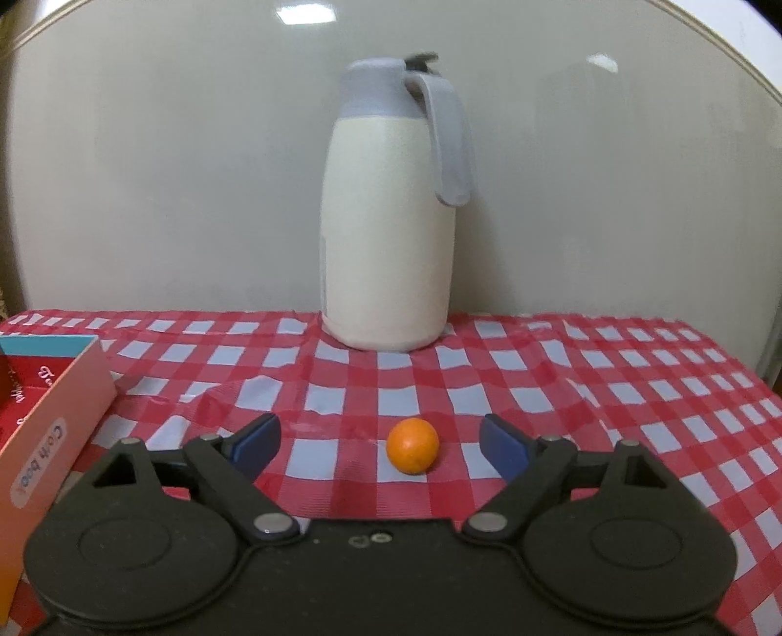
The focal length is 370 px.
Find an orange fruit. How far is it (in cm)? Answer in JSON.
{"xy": [414, 442], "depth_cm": 19.7}
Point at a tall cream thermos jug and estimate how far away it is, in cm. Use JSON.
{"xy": [397, 177], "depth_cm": 26.8}
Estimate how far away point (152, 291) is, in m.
0.445
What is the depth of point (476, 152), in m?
0.378
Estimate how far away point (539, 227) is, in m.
0.415
